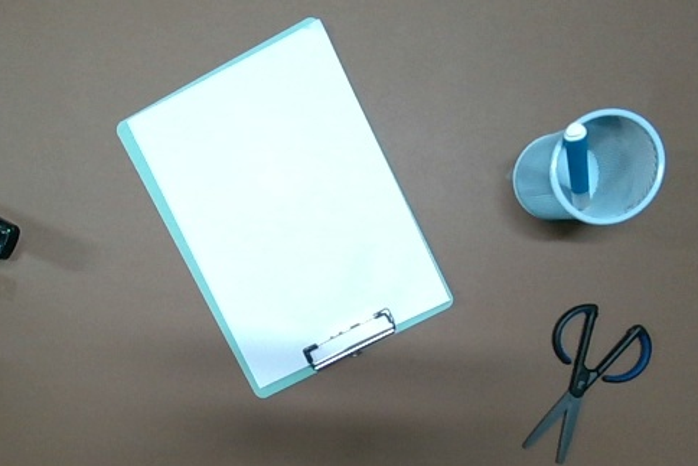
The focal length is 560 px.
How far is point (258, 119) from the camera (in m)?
0.540
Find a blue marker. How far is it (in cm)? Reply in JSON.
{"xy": [576, 134], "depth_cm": 42.0}
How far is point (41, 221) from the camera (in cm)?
56.4
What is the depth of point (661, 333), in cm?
54.8
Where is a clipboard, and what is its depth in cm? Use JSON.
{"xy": [268, 178], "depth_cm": 54.6}
